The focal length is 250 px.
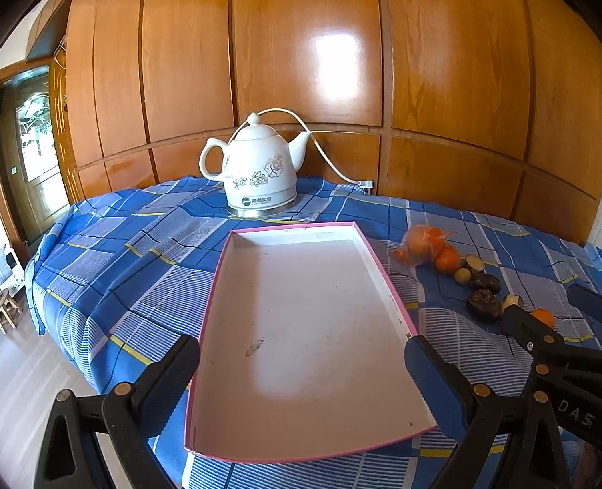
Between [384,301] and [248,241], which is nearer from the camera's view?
[384,301]

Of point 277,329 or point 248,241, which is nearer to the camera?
point 277,329

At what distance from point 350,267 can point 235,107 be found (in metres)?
0.537

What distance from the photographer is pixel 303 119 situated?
1.782 feet

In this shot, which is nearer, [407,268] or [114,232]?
[407,268]

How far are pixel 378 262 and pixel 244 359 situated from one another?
0.181 meters

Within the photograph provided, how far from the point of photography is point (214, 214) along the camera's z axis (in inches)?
19.17

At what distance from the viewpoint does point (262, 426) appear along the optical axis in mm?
147

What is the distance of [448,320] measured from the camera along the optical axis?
210mm

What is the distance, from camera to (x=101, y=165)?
0.822 metres

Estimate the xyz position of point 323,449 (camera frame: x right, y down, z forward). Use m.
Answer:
(0.016, 0.145, 0.130)

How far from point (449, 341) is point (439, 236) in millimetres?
150

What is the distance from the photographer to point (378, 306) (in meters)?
0.251

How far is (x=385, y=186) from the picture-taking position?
57.2cm

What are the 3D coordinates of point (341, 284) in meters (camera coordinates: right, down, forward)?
(0.048, 0.047, 0.285)

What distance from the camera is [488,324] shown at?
221 mm

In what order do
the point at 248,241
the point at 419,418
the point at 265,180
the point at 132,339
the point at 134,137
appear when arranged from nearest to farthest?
the point at 419,418, the point at 132,339, the point at 248,241, the point at 265,180, the point at 134,137

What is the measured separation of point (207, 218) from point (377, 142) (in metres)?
0.413

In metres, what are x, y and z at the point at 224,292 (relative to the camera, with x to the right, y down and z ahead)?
(-0.088, 0.054, 0.271)

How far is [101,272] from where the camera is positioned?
11.94 inches

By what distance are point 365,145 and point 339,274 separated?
1.227 feet

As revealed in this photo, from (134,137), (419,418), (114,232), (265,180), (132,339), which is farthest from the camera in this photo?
(134,137)

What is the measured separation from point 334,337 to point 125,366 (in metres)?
0.226
